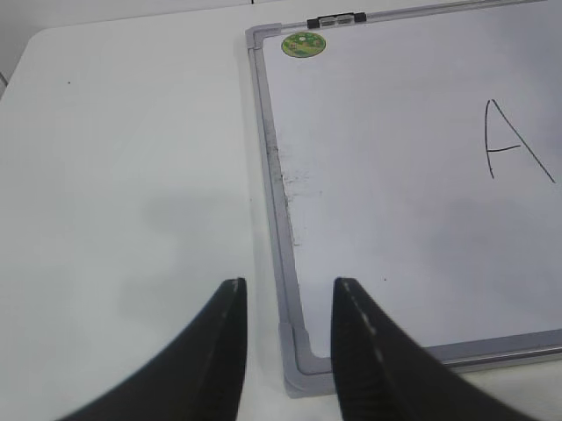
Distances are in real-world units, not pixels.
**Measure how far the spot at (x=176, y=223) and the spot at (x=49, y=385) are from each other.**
15.9 centimetres

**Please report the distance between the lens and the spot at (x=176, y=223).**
40.3 centimetres

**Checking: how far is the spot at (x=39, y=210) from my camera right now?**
42.4 centimetres

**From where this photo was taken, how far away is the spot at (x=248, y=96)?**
51.9 centimetres

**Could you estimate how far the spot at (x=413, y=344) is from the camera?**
8.2 centimetres

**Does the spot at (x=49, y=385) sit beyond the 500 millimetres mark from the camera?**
no

